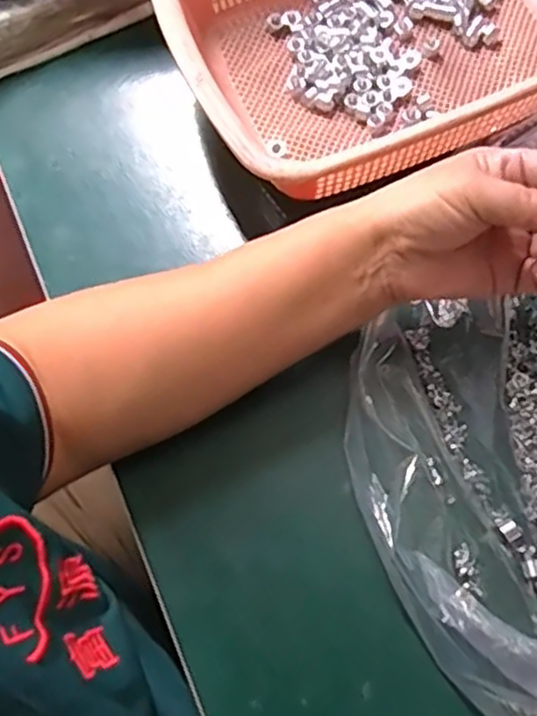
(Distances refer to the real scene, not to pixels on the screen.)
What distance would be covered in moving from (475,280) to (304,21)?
0.254 m

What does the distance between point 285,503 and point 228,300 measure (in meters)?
0.129

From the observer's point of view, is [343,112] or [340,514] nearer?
[340,514]

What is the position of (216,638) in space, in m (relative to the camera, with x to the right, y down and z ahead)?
(-0.027, 0.155, 0.399)

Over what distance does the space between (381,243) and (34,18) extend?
31.3 centimetres

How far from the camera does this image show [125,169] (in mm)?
490

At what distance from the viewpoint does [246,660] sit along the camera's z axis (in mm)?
392

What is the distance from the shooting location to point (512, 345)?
0.422 metres

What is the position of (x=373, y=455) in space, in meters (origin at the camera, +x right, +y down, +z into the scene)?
(0.062, 0.057, 0.404)

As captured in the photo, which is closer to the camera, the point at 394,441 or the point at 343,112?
the point at 394,441

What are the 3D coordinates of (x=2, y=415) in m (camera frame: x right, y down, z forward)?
(-0.114, 0.025, 0.318)

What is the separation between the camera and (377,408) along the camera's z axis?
0.411m

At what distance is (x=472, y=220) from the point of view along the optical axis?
34.0 centimetres

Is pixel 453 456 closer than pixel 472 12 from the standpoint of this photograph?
Yes

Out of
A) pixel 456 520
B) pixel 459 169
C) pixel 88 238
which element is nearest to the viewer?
pixel 459 169

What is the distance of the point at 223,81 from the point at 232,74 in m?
0.010

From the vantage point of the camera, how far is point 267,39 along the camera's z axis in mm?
503

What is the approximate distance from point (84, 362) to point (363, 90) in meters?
0.273

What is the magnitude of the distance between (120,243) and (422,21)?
271 mm

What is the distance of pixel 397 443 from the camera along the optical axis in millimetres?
397

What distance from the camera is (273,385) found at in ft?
1.449

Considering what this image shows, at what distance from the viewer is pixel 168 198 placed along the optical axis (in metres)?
0.482

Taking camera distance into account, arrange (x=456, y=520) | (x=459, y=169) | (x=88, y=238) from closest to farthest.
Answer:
(x=459, y=169) → (x=456, y=520) → (x=88, y=238)
